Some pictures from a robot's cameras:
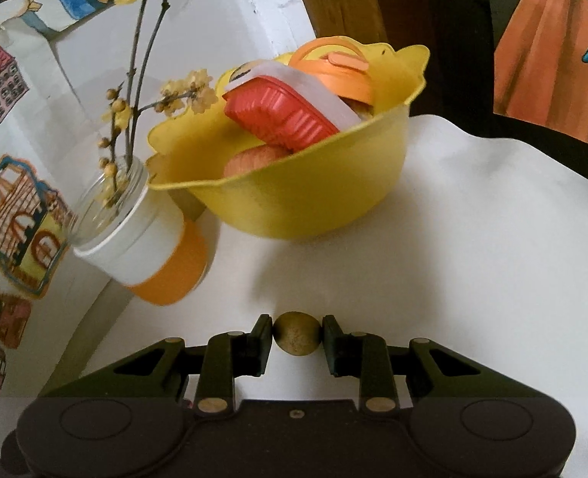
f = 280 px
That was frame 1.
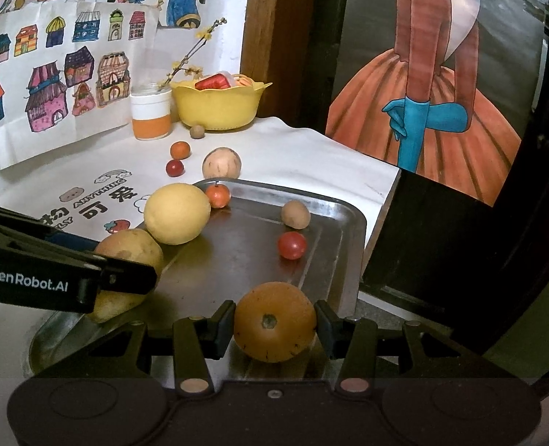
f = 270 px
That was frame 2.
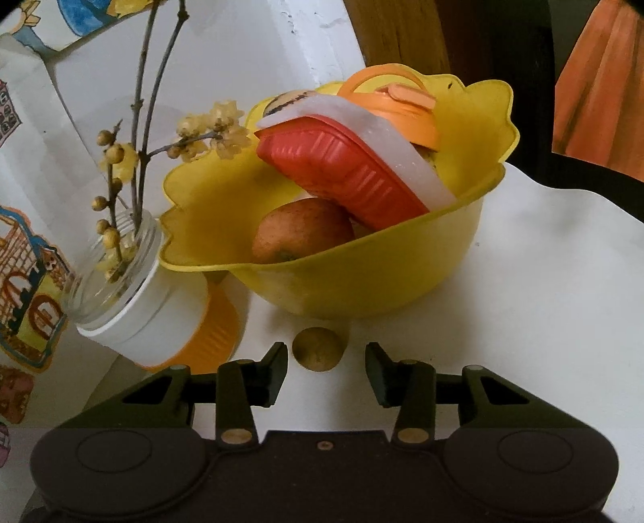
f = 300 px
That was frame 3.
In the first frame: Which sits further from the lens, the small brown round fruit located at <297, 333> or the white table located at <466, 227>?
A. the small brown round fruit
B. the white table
B
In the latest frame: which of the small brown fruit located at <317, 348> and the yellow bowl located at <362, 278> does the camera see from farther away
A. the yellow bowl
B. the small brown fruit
B
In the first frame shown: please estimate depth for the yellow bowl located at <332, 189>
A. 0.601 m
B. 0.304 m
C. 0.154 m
C
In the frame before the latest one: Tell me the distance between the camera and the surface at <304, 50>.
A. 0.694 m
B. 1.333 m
A
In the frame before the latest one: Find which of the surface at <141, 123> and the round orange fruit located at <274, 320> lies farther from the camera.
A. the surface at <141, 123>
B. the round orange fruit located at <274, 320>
A
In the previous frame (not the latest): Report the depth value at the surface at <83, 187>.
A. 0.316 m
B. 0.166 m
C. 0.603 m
A
